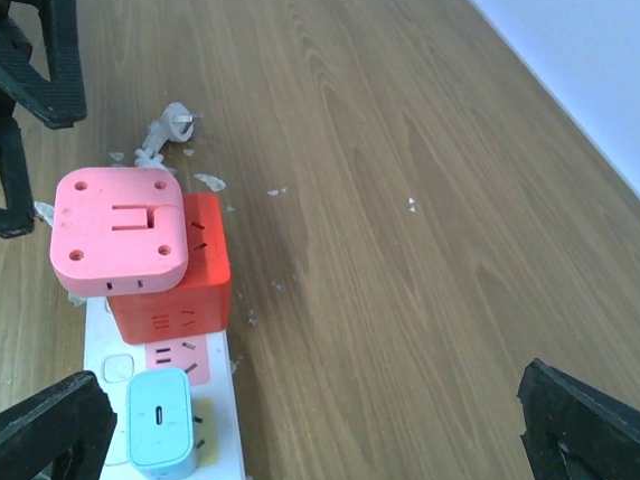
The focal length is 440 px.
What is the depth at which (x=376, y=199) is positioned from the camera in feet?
1.275

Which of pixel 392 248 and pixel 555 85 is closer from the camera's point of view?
pixel 392 248

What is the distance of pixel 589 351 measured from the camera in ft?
1.105

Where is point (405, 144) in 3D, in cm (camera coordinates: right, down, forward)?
(8.5, -9.5, 43.9)

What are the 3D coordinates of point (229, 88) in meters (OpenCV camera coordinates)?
(-0.091, -0.152, 0.441)

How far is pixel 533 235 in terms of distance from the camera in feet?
1.310

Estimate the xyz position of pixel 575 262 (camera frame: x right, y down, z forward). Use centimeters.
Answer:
(22.8, 2.0, 39.0)

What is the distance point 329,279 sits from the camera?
332mm

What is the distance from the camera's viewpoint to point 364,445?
0.873 ft

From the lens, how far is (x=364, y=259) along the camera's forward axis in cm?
34.8

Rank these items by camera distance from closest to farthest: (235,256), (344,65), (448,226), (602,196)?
(235,256), (448,226), (602,196), (344,65)

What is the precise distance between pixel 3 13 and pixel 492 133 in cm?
43.5

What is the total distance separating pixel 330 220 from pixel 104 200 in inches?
7.69

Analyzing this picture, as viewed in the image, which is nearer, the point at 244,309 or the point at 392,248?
the point at 244,309

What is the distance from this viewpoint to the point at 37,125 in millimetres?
366

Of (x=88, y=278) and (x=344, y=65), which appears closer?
(x=88, y=278)

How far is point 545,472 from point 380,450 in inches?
7.87

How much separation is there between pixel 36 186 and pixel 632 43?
586 mm

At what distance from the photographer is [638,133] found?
0.468m

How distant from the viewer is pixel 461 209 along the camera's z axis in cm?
40.1

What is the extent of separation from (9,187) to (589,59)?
22.95 inches

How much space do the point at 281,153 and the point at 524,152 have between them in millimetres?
263

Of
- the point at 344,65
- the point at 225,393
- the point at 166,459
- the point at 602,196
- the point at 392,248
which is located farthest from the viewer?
the point at 344,65
